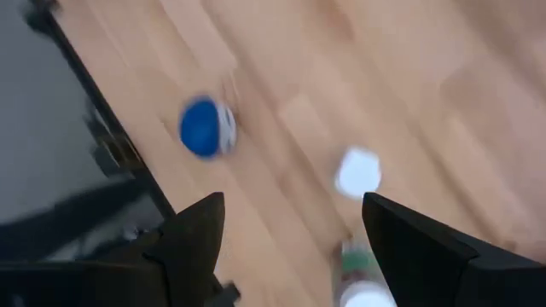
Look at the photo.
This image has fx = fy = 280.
- Which is nearest the camera out of the spot at (424,124) and the spot at (158,132)?
- The spot at (424,124).
- Quick one: depth of the spot at (187,19)?
- 38.1 centimetres.
- The spot at (341,226) is how far from the camera?
- 36.2 centimetres.
- Tell me which of the spot at (78,48) and the spot at (365,103) is more distant from the lens.
- The spot at (78,48).
- Now find how far the spot at (159,76) is from the spot at (78,48).
- 14.2 centimetres.
